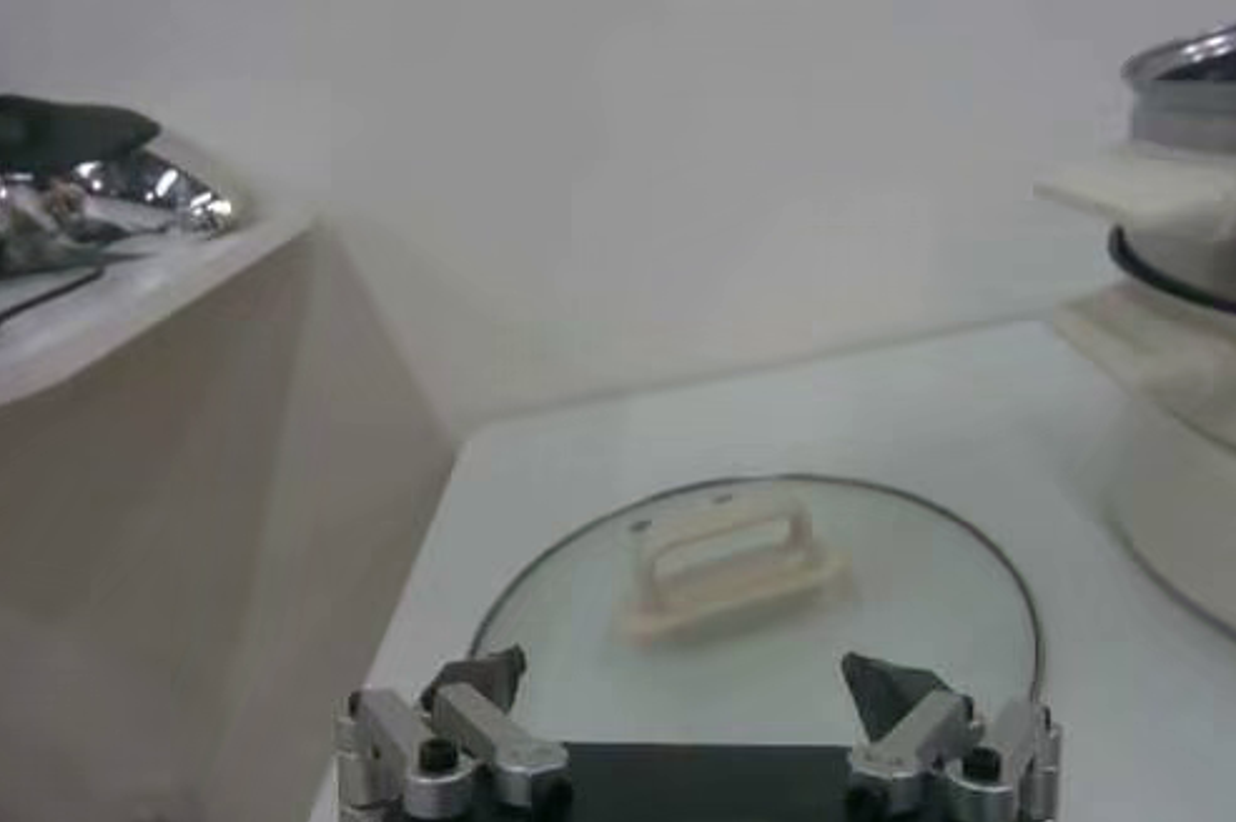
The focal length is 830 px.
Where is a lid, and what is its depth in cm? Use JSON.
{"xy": [688, 615], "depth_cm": 39.3}
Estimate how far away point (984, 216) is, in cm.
63.8
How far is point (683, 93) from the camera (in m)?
0.59
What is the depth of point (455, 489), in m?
0.61
